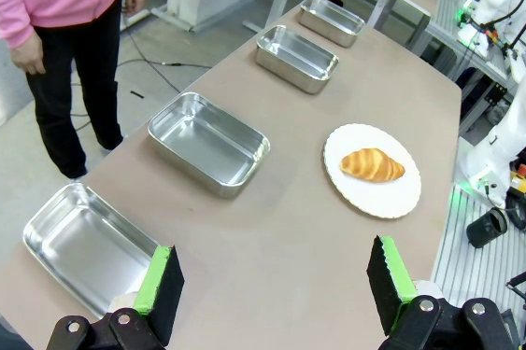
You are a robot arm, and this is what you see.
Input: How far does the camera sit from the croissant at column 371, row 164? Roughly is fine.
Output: ~61 centimeters
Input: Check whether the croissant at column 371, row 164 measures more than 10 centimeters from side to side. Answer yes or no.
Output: no
